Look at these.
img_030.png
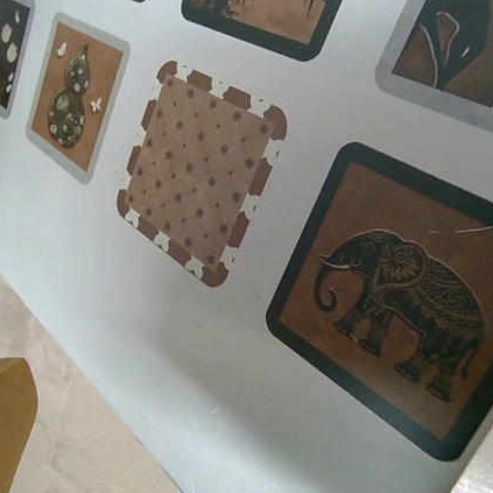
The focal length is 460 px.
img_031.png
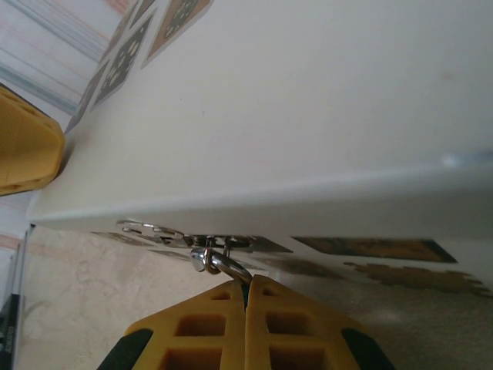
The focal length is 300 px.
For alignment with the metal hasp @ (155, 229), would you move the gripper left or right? left
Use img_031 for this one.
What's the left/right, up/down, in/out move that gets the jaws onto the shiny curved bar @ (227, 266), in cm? left by 0.6 cm, then up by 1.2 cm, then back by 0.2 cm
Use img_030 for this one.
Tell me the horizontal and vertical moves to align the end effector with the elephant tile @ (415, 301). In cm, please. right by 2.4 cm, then up by 2.8 cm
